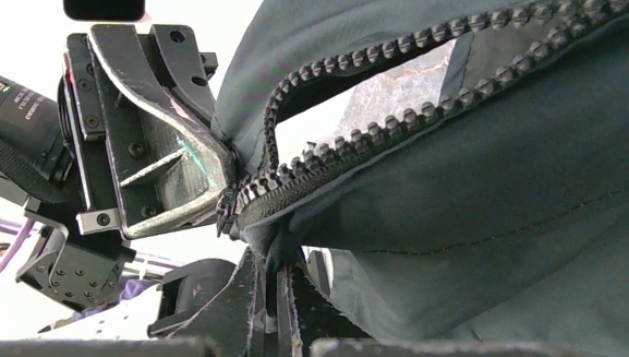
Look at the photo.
Question: Is the distance from the camera to the surface at [94, 286] greater than the distance to the surface at [605, 264]? True or false?
Answer: True

Question: What's the distance to the surface at [19, 335] from the camera position? No need to be exact.
Answer: The surface at [19, 335] sits about 35 cm away.

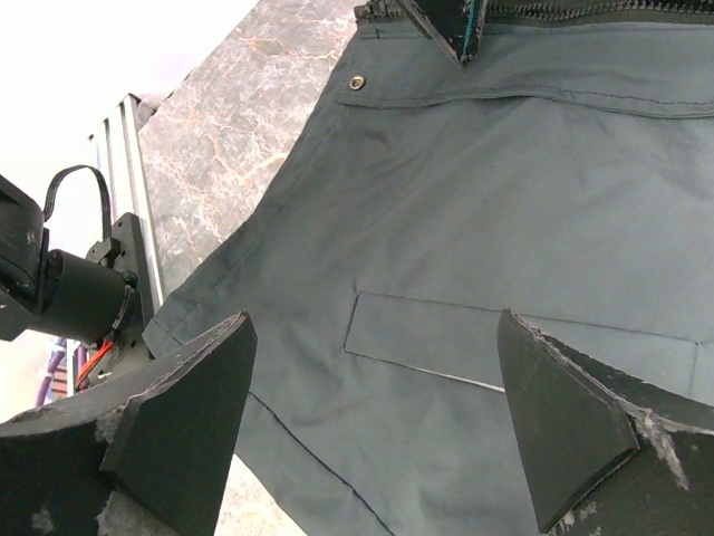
Question: Is the distance from the camera to the surface at [175, 209] greater than the distance to the surface at [251, 389]? True or false?
Answer: True

Question: What's the distance to the surface at [399, 265] from the camera position? No need to be exact.
Answer: The surface at [399, 265] sits about 26 cm away.

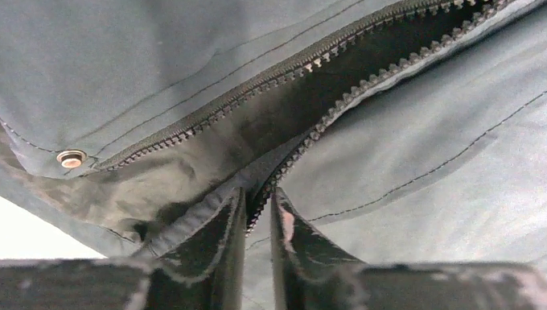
Question: Is the distance from the camera to the surface at [422, 107] greater than the distance to the surface at [231, 280]? True or false?
Answer: True

Question: What's the distance to the surface at [446, 62] from the camera position? No need to be exact.
Answer: The surface at [446, 62] sits about 13 cm away.

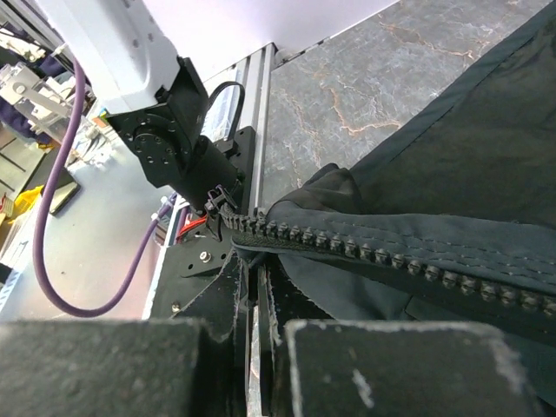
Question: Is the distance from the camera to the surface at [453, 109] greater than the distance to the surface at [327, 95]? True or false?
Answer: False

Question: What's the distance to the surface at [307, 157] from the camera position? No need to be exact.
Answer: The surface at [307, 157] sits about 39 cm away.

